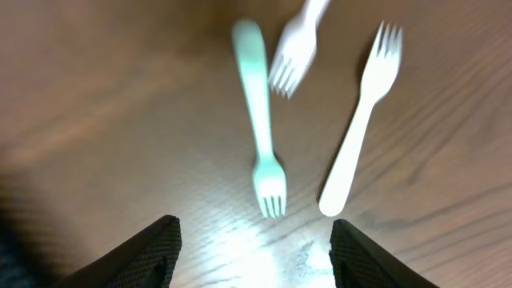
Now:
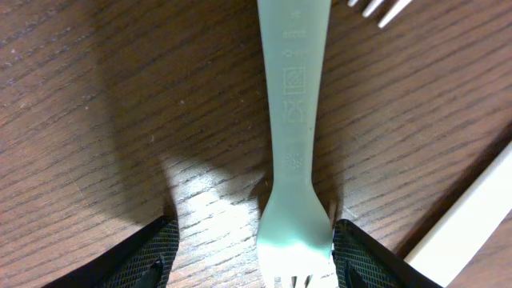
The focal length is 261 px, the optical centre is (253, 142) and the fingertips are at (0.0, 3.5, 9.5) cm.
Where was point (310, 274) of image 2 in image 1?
[279, 194]
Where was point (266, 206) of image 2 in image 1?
[255, 167]
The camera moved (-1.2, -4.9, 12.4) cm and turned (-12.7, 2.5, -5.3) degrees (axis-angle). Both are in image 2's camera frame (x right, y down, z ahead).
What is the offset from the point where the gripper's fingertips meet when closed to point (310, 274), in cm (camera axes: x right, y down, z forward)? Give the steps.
Match in image 1: (279, 194)
Lens distortion: small
Without the rotation = (279, 194) rotated by (12.7, -2.5, 5.3) degrees = (265, 137)
Parallax in y = 137 − 274 = -137 px
Pixels from centre = 137 − 142 = -5 px
Depth = (focal length × move down − pixels from centre × move ahead) ÷ parallax = (261 × (-4.9) − (-5) × 12.4) ÷ (-137) = (-1278.9 − (-62)) ÷ (-137) = -1216.9 ÷ (-137) = 8.9 cm
Right of the camera = (x − centre x) × depth ÷ focal length = (310 − 253) × 8.9 ÷ 261 = 1.9 cm
Down from the camera = (y − centre y) × depth ÷ focal length = (274 − 142) × 8.9 ÷ 261 = 4.5 cm
Offset = (right, down, depth) − fingertips = (1.9, 4.5, 8.9) − (0.0, 3.5, 9.5) = (1.9, 1.0, -0.6) cm
Between the fingers? maybe
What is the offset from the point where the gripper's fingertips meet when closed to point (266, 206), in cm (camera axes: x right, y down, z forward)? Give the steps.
Match in image 1: (255, 167)
Lens distortion: small
Without the rotation = (255, 167) rotated by (12.7, -2.5, 5.3) degrees = (244, 109)
Parallax in y = 109 − 206 = -97 px
Pixels from centre = 109 − 142 = -33 px
Depth = (focal length × move down − pixels from centre × move ahead) ÷ parallax = (261 × (-4.9) − (-33) × 12.4) ÷ (-97) = (-1278.9 − (-409.2)) ÷ (-97) = -869.7 ÷ (-97) = 9.0 cm
Right of the camera = (x − centre x) × depth ÷ focal length = (266 − 253) × 9.0 ÷ 261 = 0.4 cm
Down from the camera = (y − centre y) × depth ÷ focal length = (206 − 142) × 9.0 ÷ 261 = 2.2 cm
Offset = (right, down, depth) − fingertips = (0.4, 2.2, 9.0) − (0.0, 3.5, 9.5) = (0.4, -1.3, -0.5) cm
Between the fingers? maybe
